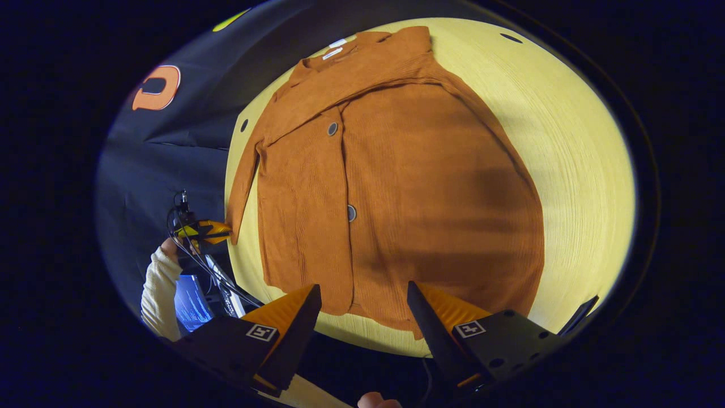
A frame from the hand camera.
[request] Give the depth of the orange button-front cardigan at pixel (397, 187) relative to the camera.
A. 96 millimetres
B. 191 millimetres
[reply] B
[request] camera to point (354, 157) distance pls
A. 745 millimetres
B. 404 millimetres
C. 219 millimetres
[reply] C
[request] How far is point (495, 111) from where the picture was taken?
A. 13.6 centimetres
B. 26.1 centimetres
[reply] A
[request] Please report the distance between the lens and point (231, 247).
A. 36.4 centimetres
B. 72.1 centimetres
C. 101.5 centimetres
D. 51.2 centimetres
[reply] D
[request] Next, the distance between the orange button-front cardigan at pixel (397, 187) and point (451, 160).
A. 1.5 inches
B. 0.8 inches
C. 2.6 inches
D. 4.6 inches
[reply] C
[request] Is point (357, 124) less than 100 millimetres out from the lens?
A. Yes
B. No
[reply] B
